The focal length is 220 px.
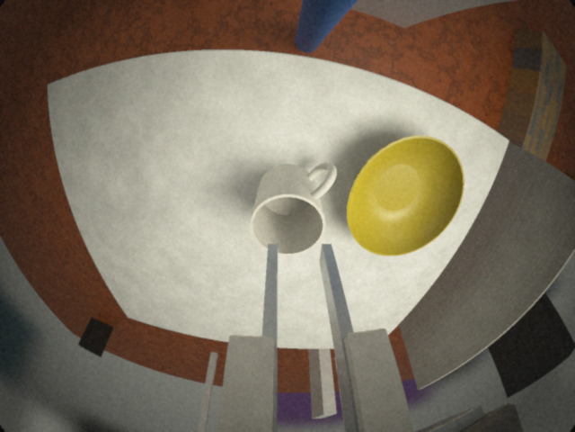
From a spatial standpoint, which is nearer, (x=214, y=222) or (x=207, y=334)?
(x=214, y=222)

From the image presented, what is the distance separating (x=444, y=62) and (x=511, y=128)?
0.526m

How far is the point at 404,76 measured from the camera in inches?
27.36

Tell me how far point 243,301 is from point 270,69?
445mm

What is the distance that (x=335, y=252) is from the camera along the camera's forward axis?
379 mm

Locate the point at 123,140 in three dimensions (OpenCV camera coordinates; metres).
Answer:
(-0.252, -0.115, 0.261)

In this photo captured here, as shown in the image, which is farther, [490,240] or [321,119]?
[490,240]

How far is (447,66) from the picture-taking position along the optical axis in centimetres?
63.7

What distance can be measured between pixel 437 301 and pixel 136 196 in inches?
32.40

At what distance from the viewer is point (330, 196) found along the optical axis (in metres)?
0.318

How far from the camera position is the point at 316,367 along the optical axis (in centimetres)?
125.7

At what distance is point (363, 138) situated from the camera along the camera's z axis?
26.9cm

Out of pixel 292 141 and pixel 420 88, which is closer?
pixel 292 141

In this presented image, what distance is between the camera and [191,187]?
309 millimetres

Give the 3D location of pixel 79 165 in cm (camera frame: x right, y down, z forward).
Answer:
(-38.8, -9.5, 27.4)

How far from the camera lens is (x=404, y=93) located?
9.09 inches

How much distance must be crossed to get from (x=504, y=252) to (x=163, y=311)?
898 millimetres
